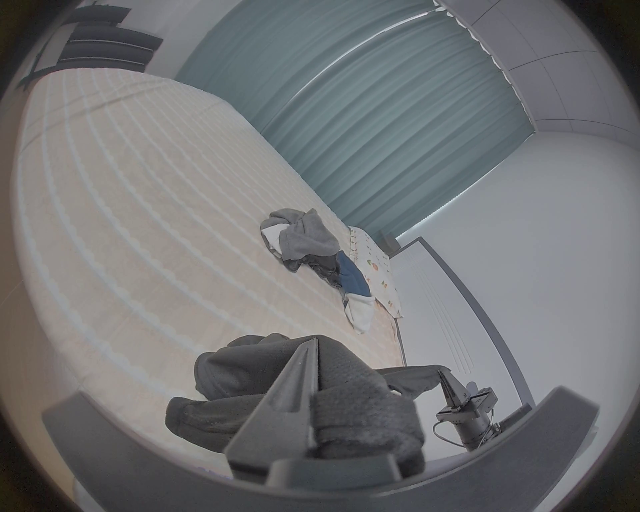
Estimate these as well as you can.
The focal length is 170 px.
<question>Along the optical axis, what's the offset from the point at column 425, row 337 to the point at column 234, row 120? A rough figure will do.</question>
<answer>182 mm, approximately.</answer>
<question>From the camera, how far is the point at column 473, row 196? A rough figure will do.</question>
<answer>Roughly 1184 mm.</answer>
<question>Range to the point at column 336, row 138? A rough figure will do.</question>
<answer>That's 1368 mm.</answer>
<question>Distance of the point at column 234, row 120 relative to the point at column 365, row 157? A rough figure will do.</question>
<answer>That's roughly 1106 mm.</answer>
<question>Estimate depth: the point at column 365, row 157. A rough figure will do.</question>
<answer>Its depth is about 1412 mm.</answer>
<question>Could you work out the distance between the point at column 425, row 337 and the point at column 473, row 196? A rough figure will do.</question>
<answer>1356 mm or so.</answer>
<question>How far back from the lens is the point at column 298, row 183? A rough figure will do.</question>
<answer>Approximately 1100 mm.</answer>
<question>The point at column 434, row 170 — depth? A rough figure will do.</question>
<answer>I'd say 1348 mm.</answer>
